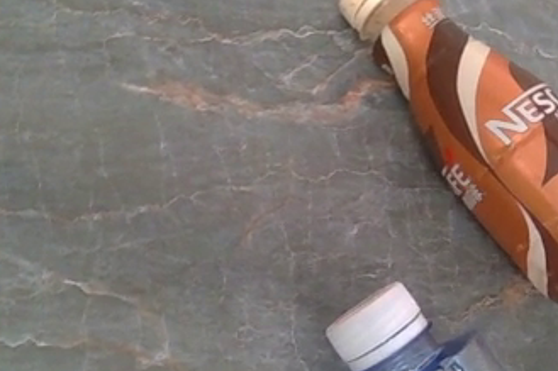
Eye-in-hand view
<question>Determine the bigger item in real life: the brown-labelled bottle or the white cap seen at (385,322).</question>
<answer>the brown-labelled bottle</answer>
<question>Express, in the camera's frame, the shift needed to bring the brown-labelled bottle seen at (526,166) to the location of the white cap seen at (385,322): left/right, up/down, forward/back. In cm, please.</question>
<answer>5.6cm left / 5.4cm down / 3.6cm back</answer>
